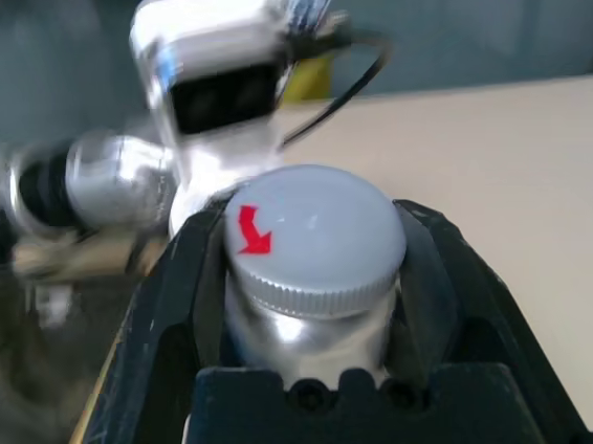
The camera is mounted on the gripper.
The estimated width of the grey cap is 0.047 m.
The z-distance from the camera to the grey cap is 0.108 m.
